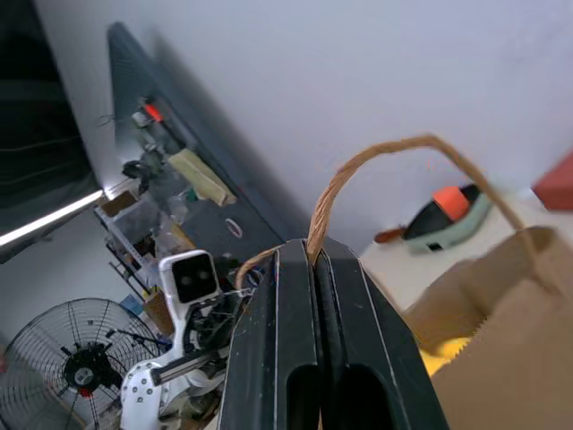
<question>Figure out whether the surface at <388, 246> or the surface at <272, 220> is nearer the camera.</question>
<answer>the surface at <388, 246></answer>
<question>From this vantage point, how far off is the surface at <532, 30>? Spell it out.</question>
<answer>forty-seven centimetres</answer>
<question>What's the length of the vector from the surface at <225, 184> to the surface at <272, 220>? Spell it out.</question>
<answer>twenty-one centimetres</answer>
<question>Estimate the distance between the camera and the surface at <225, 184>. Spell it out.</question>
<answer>one hundred eighteen centimetres</answer>
